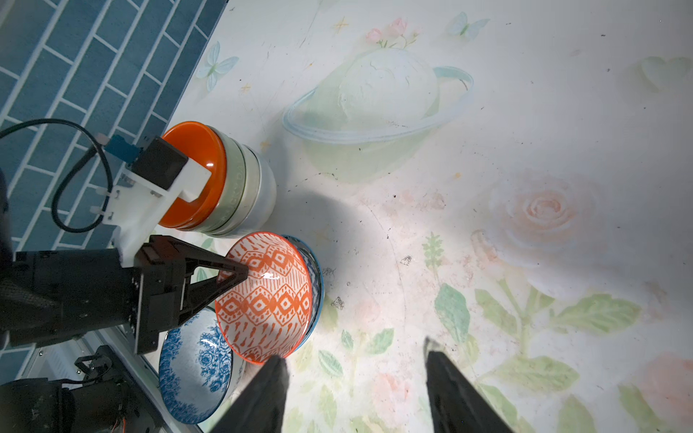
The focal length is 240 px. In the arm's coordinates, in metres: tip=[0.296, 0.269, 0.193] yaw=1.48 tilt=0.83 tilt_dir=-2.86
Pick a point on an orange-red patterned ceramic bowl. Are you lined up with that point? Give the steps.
Orange-red patterned ceramic bowl: at (270, 295)
Spot straight below the gripper: (413, 325)
Offset right in the image ≈ -0.144 m
Offset up in the image ≈ 0.027 m
Image right, in the arm's axes = (cos(yaw), sin(yaw)) = (cos(1.48), sin(1.48)) = (0.091, 0.996)
Image up, in the arm's axes = (-sin(yaw), cos(yaw)) = (-0.996, 0.091)
Move = offset right × image right + offset up × image up = -0.144 × (0.091, 0.996) + 0.027 × (-0.996, 0.091) = (-0.040, -0.141) m
Target = tip + move = (0.296, 0.269) + (-0.040, -0.141) = (0.256, 0.128) m
Length of the move = √((-0.040)² + (-0.141)²) = 0.147 m
Lined up (within 0.02 m)? 0.147 ≥ 0.02, so no
